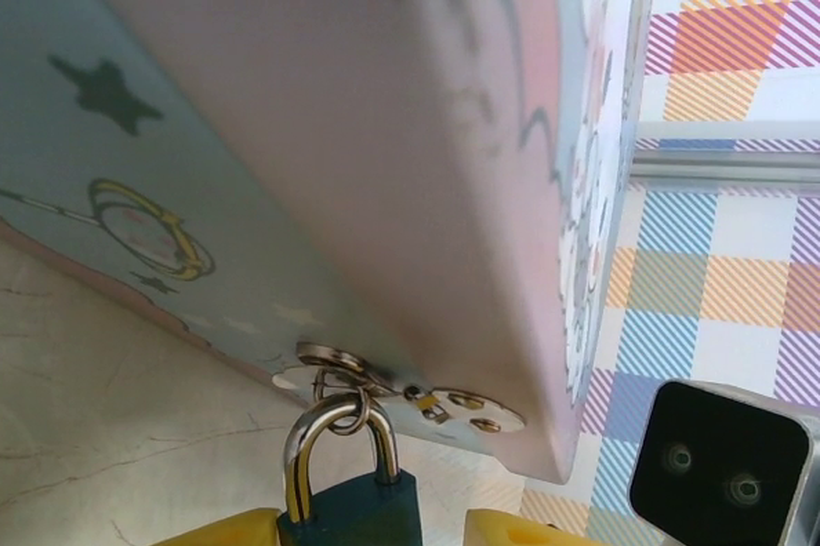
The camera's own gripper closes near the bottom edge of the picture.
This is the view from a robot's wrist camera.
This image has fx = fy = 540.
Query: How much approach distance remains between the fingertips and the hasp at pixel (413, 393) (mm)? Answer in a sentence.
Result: To be level with the hasp at pixel (413, 393), the gripper must still advance 19 mm.
